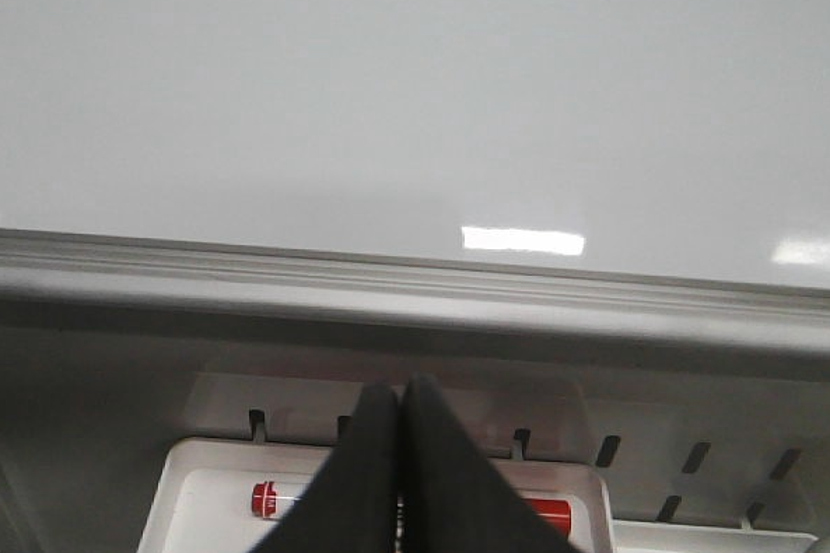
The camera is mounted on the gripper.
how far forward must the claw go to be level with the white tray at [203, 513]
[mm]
148 millimeters.
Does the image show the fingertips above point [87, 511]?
Yes.
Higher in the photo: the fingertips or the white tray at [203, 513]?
The fingertips.
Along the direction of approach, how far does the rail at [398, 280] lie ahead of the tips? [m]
0.090 meters.
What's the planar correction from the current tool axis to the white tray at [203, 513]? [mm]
87 millimeters left / 148 millimeters down.
